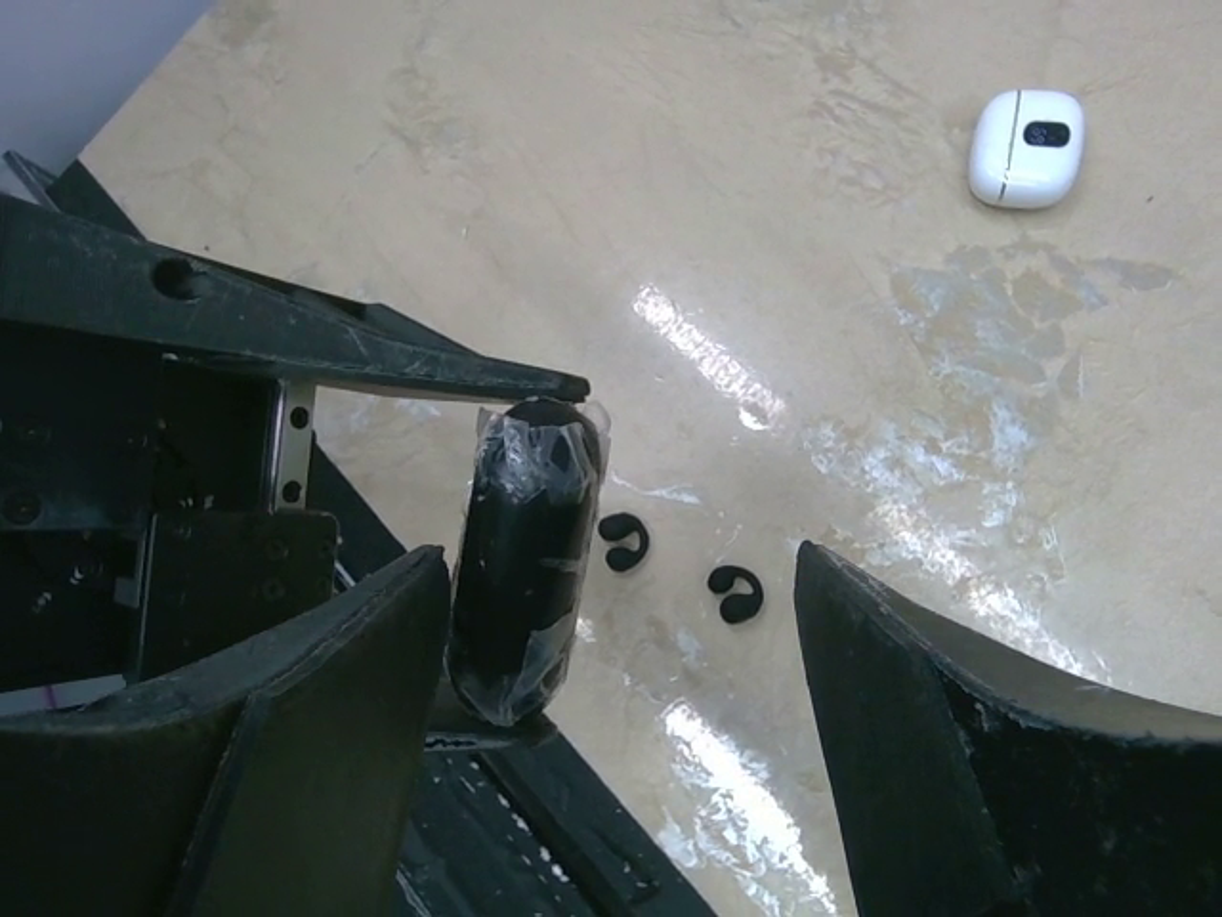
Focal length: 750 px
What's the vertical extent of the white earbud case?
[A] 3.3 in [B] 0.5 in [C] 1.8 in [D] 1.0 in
[D]

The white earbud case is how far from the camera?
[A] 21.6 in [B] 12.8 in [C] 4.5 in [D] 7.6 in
[B]

